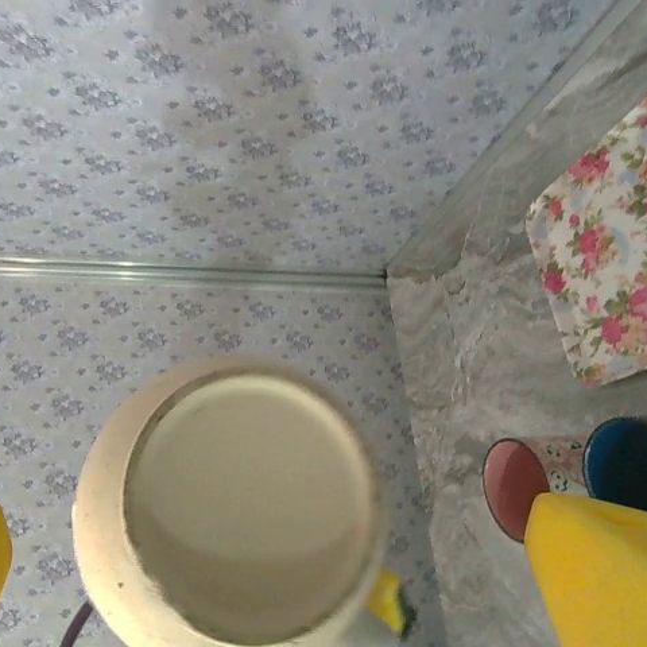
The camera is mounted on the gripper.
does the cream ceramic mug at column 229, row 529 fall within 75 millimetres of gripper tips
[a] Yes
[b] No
a
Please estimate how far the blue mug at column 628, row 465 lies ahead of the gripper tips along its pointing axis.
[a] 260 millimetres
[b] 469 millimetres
a
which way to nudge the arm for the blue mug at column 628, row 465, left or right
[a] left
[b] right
b
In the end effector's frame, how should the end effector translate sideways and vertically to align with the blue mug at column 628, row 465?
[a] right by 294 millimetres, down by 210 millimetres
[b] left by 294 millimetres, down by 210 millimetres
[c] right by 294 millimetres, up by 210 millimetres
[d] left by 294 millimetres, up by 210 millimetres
a
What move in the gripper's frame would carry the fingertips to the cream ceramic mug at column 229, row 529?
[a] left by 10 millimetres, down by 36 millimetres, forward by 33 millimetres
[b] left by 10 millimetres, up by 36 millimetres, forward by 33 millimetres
a
